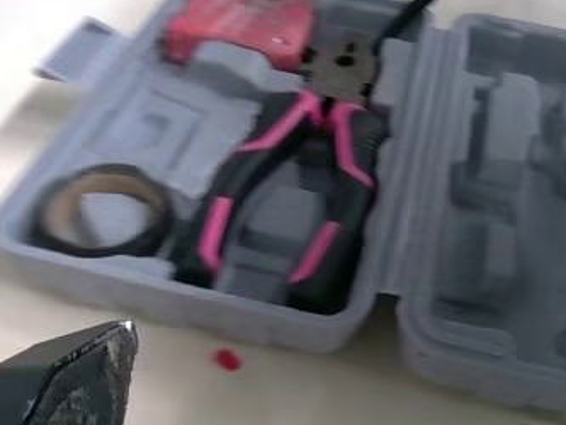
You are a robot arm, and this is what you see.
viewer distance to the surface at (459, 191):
238 mm.
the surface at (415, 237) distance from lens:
212 mm.
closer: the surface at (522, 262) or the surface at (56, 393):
The surface at (56, 393).
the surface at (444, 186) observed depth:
230 mm.
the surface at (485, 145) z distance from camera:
252 mm.
